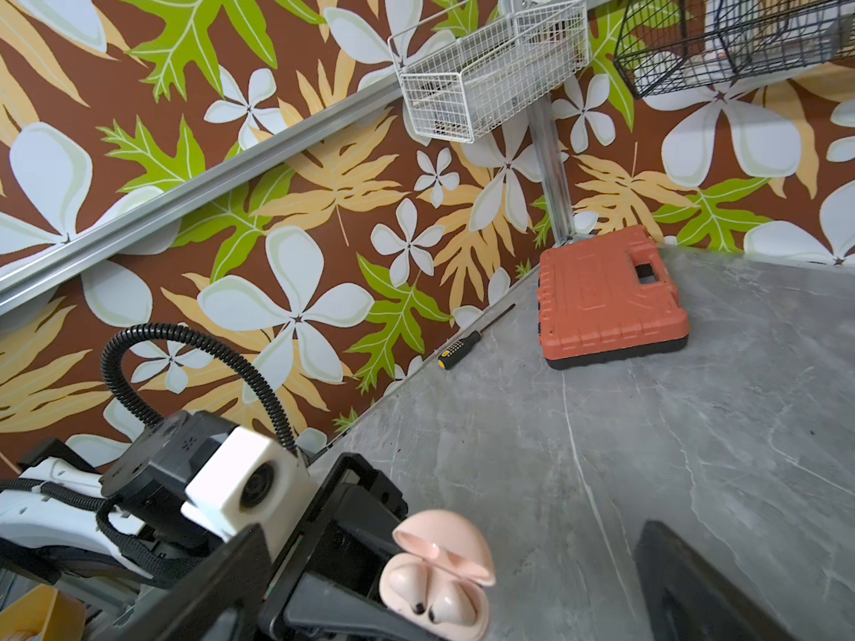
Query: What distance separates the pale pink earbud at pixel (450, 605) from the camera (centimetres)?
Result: 15.0 cm
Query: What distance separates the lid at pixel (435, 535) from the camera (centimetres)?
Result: 16.1 cm
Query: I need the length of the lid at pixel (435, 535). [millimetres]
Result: 41 mm
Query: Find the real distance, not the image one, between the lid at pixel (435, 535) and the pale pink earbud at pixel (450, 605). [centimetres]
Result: 2.4 cm
